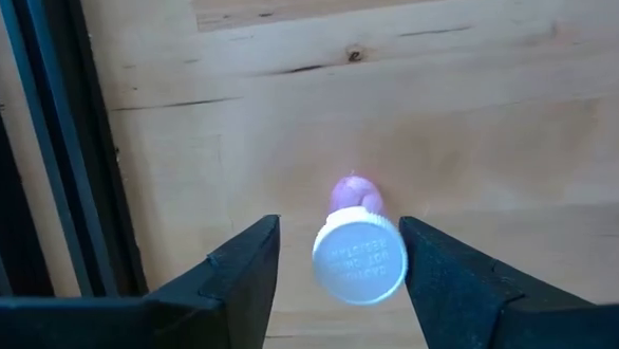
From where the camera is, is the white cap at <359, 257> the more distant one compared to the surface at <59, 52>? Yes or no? no
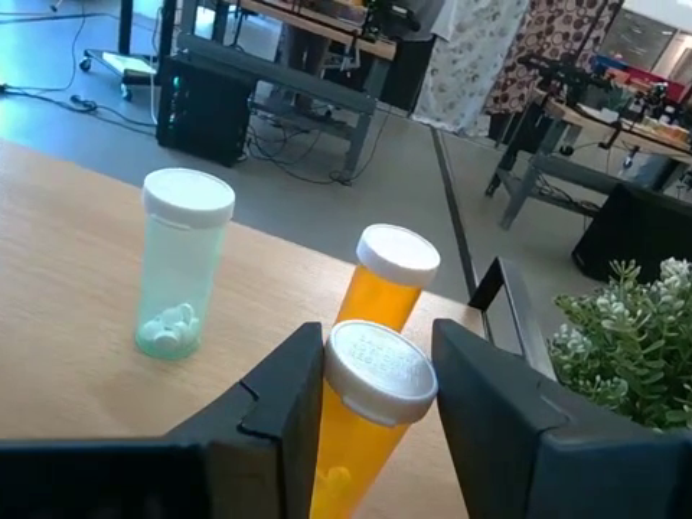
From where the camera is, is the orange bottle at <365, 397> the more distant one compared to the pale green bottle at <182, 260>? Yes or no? no
